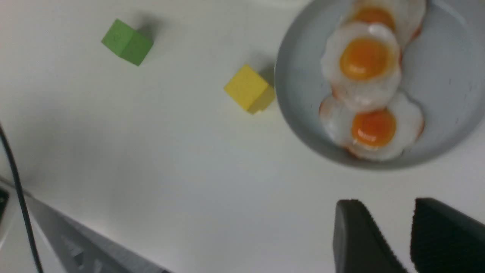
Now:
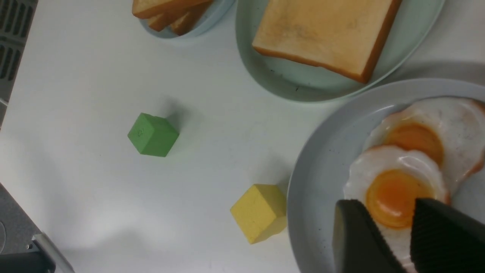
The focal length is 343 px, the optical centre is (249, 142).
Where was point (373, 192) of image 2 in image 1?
[345, 57]
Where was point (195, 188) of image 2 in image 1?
[175, 89]
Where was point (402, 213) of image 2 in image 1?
[368, 67]
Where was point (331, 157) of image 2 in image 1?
[307, 42]
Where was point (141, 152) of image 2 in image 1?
[119, 55]
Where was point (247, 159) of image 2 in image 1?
[229, 56]
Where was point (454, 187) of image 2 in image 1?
[403, 47]
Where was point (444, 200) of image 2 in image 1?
[398, 54]
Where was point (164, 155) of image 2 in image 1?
[139, 63]
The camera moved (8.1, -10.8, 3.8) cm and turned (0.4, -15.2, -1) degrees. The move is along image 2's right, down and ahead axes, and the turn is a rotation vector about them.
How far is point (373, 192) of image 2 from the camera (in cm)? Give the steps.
Same point in image 1: (345, 57)
Lens distortion: small
Without the rotation = (345, 57) rotated by (-0.4, 15.2, 1) degrees = (455, 52)
Shift in y = 52 - 192 = -140 px
Pixels from centre = 52 - 142 = -90 px
Depth = (focal length · move down - pixels from centre · move ahead) / shift = (343 · (-10.8) - (-90) · 3.8) / (-140) = (-3704.4 - (-342)) / (-140) = -3362.4 / (-140) = 24.0 cm
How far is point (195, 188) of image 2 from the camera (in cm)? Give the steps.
Same point in image 1: (175, 89)
Lens distortion: small
Without the rotation = (175, 89) rotated by (-0.4, 15.2, 1) degrees = (268, 92)
Shift in y = 92 - 188 = -96 px
Pixels from centre = 92 - 142 = -50 px
Depth = (focal length · move down - pixels from centre · move ahead) / shift = (343 · (-10.8) - (-50) · 3.8) / (-96) = (-3704.4 - (-190)) / (-96) = -3514.4 / (-96) = 36.6 cm
